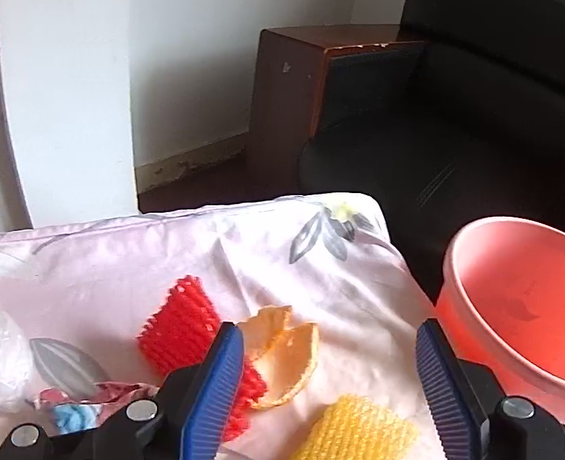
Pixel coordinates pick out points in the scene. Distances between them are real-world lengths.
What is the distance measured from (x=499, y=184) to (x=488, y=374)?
818 mm

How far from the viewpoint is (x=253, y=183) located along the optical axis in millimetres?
1033

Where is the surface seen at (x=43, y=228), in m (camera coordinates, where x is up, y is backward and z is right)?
(0.001, -0.329, -0.215)

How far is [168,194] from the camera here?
1245mm

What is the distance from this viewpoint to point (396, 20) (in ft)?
4.531

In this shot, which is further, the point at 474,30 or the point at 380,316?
the point at 474,30

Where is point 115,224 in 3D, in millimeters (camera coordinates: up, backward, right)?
(4, -348, -148)

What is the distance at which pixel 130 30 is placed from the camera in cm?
95.4

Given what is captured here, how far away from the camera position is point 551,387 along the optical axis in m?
0.225

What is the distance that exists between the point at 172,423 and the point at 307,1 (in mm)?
1501

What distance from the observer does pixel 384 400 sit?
0.855 ft

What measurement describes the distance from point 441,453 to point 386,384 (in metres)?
0.064

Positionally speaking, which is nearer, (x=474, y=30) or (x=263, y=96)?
(x=263, y=96)

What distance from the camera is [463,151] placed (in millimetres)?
887

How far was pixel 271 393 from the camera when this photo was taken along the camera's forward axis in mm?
252

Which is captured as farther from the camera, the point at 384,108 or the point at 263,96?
the point at 384,108

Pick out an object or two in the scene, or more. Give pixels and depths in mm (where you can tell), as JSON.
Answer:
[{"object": "red foam net", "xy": [187, 342]}, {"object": "flower-print table", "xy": [309, 240], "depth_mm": 379}]

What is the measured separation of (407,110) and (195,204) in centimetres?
66.1
